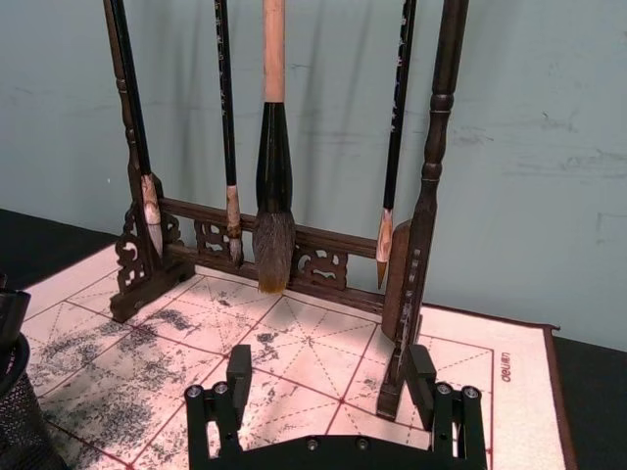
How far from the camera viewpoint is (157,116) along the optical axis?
44.5 centimetres

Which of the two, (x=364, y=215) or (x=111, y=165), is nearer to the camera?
(x=364, y=215)

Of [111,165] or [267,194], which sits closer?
[267,194]

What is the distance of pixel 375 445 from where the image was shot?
109 mm

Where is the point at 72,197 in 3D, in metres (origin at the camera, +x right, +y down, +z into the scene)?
(-0.339, -0.055, 0.535)

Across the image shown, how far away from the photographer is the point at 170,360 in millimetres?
309

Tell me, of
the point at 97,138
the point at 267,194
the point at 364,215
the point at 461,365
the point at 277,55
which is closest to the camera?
the point at 277,55

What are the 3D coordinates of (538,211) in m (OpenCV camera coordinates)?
(0.189, -0.021, 0.323)

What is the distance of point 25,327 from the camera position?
347 mm

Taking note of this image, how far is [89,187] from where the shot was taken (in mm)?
514

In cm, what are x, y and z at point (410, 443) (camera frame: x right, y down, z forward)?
(6.2, 13.3, 24.5)

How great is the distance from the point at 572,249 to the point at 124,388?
0.376 m

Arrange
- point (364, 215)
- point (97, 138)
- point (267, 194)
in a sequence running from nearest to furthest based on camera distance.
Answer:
point (267, 194)
point (364, 215)
point (97, 138)

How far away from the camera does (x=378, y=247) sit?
25.6 centimetres

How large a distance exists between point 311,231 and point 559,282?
229mm

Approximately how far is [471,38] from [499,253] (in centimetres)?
18.3

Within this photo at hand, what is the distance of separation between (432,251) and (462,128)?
11.7cm

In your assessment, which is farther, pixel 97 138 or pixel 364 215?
pixel 97 138

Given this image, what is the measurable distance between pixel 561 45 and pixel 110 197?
0.515 m

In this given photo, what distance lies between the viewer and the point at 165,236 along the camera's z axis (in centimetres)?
35.9

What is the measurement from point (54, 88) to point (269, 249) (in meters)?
0.402

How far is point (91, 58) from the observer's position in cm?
44.7

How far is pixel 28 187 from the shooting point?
0.565 meters
